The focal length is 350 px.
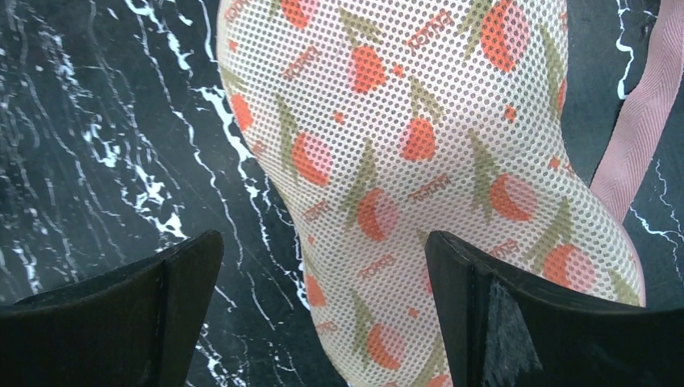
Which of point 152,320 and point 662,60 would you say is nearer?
point 152,320

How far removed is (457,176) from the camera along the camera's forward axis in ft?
0.560

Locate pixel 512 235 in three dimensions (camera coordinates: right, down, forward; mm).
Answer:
(82, 19, 168)

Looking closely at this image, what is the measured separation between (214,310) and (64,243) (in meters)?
0.182

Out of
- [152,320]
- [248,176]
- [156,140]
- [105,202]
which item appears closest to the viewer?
[152,320]

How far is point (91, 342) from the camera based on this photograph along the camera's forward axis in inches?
2.69

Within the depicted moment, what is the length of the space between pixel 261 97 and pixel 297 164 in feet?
0.136

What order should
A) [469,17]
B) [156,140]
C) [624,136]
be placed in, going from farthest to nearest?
[156,140], [624,136], [469,17]

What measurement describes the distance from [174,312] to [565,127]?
0.678 ft

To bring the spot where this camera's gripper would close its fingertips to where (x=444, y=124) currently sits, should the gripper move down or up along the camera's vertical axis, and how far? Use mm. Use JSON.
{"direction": "up", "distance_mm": 51}

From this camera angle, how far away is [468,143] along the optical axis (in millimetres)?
164

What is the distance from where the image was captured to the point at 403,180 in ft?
0.580

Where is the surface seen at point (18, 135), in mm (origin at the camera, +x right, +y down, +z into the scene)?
(-313, -60, 335)

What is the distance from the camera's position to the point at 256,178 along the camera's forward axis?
0.261 meters

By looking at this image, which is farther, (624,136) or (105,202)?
(105,202)

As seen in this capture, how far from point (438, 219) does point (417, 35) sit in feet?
0.292

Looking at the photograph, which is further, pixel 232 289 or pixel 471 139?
pixel 232 289

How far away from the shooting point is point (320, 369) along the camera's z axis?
0.932 ft

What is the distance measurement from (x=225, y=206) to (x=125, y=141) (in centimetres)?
10.8

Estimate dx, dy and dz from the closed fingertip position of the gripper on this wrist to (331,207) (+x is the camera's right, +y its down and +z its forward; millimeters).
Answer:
(2, -11, 41)

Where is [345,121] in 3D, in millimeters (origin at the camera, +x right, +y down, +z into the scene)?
(2, -39, 178)

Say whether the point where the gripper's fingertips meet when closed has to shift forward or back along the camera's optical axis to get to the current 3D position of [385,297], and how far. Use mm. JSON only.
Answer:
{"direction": "forward", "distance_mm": 43}

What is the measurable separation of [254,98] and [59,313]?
0.151m

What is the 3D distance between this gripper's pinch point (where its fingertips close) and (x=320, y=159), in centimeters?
5.1

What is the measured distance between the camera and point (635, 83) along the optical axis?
17.7cm

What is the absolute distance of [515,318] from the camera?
7.8cm

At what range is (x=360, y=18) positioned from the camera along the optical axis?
16.7cm
